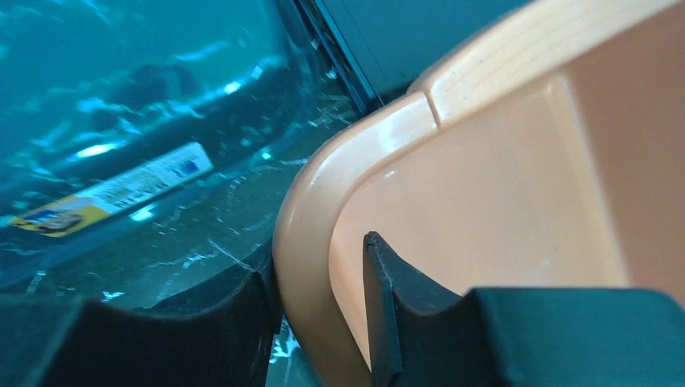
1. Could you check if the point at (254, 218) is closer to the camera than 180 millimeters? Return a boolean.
False
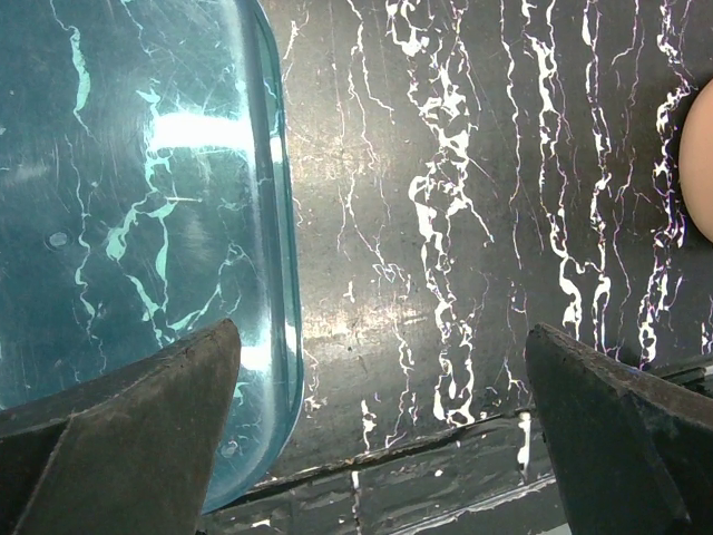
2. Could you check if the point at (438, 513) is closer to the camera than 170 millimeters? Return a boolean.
False
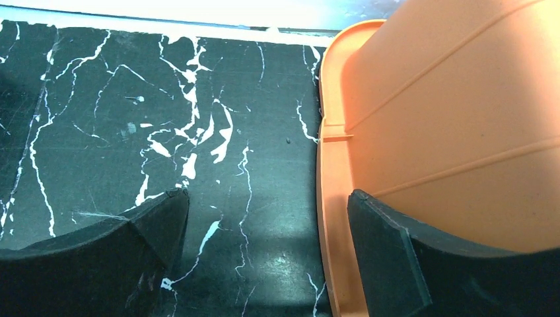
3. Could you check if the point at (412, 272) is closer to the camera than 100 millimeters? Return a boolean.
True
